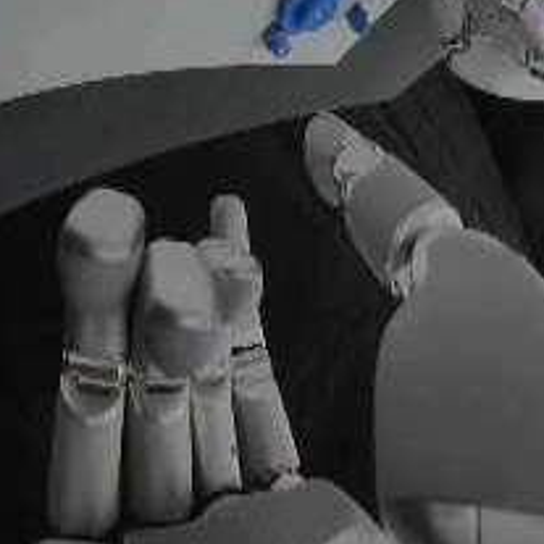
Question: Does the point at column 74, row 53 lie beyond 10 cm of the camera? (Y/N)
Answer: Y.

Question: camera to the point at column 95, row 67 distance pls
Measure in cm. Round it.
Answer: About 19 cm.

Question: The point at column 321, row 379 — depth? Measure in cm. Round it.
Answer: About 79 cm.

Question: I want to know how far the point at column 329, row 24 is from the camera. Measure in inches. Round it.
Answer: About 12 in.

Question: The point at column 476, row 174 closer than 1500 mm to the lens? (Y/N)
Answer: N.

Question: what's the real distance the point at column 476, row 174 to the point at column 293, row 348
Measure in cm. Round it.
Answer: About 187 cm.

